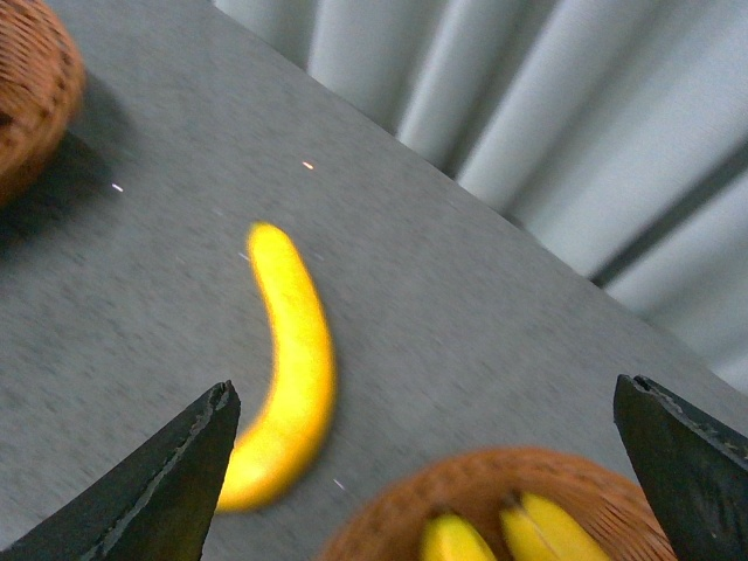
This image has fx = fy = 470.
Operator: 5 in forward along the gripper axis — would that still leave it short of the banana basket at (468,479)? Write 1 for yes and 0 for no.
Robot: 0
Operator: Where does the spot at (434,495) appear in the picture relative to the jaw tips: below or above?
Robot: below
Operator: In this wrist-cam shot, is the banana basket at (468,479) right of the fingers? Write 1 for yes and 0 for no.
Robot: 1
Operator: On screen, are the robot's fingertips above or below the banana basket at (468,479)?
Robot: above
